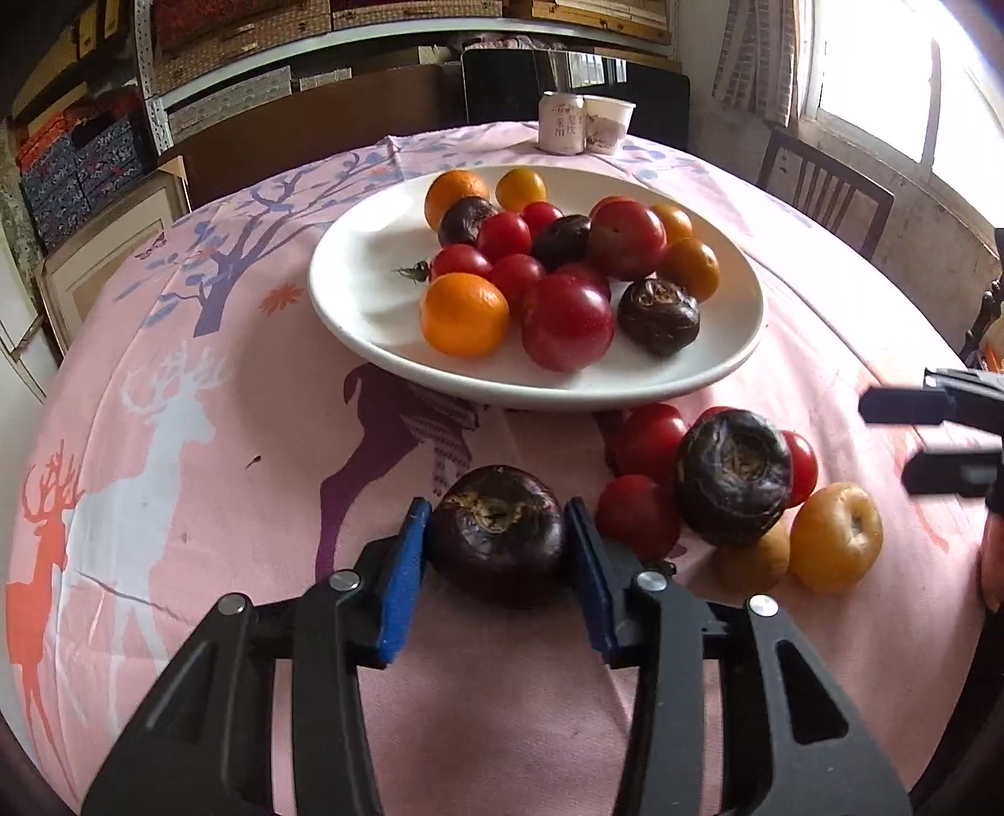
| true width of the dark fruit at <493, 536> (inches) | 1.5 |
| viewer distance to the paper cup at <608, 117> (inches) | 15.5 |
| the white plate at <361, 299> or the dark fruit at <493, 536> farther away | white plate |
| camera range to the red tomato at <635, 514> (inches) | 4.3 |
